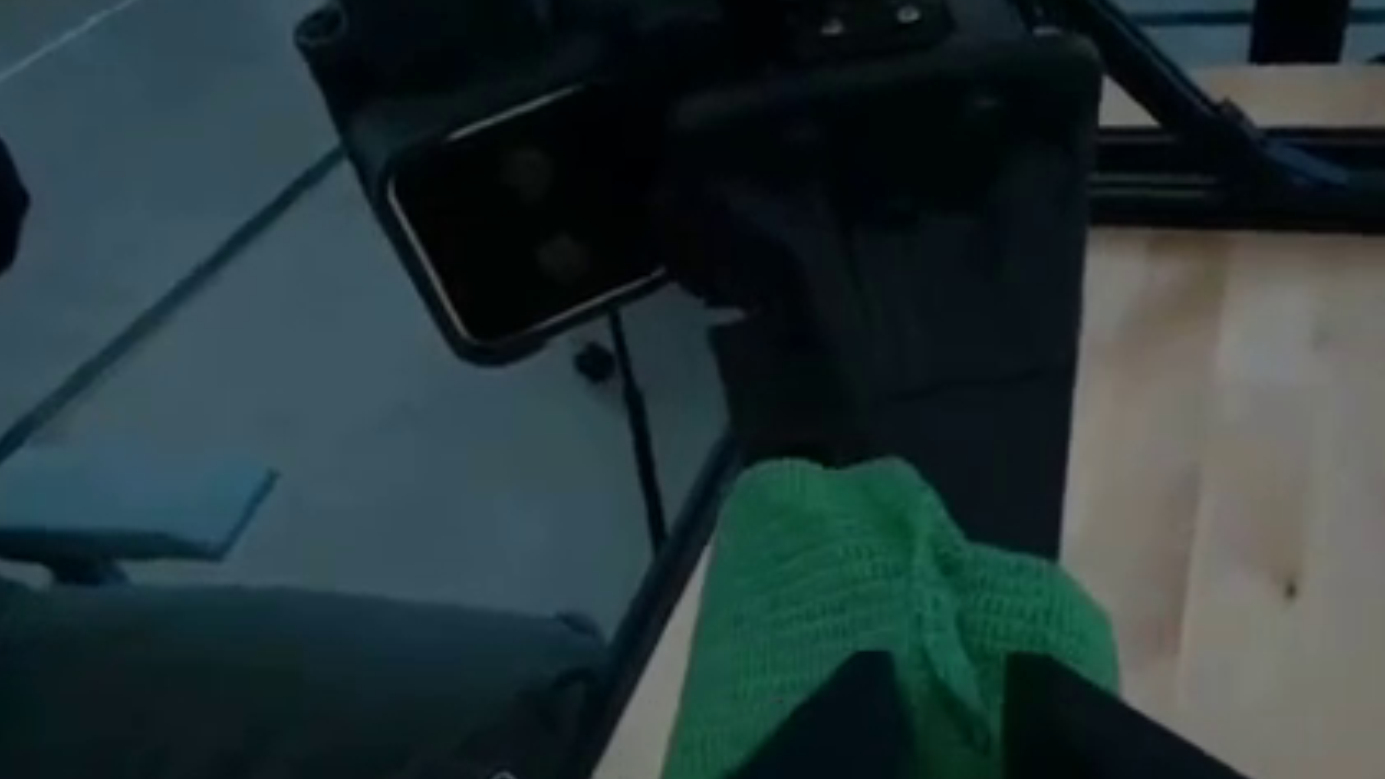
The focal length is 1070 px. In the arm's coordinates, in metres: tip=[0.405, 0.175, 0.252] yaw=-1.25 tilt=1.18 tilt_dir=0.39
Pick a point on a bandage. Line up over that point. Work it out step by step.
Bandage: pixel (853, 609)
Spot straight below the gripper: (952, 723)
Error right in the picture ~ -0.009 m
Error up in the picture ~ 0.011 m
Picture right, in the arm's axes = (cos(yaw), sin(yaw)) = (cos(-1.25), sin(-1.25)) = (0.315, -0.949)
Picture up, in the arm's axes = (-sin(yaw), cos(yaw)) = (0.949, 0.315)
Move = error right * picture right + error up * picture up = -0.009 * (0.315, -0.949) + 0.011 * (0.949, 0.315) = (0.008, 0.012) m
Target = tip + move = (0.405, 0.175) + (0.008, 0.012) = (0.413, 0.187) m
Distance to move = sqrt(0.008**2 + 0.012**2) = 0.014 m
Lined up already (within 0.02 m)? 0.014 < 0.02, so yes
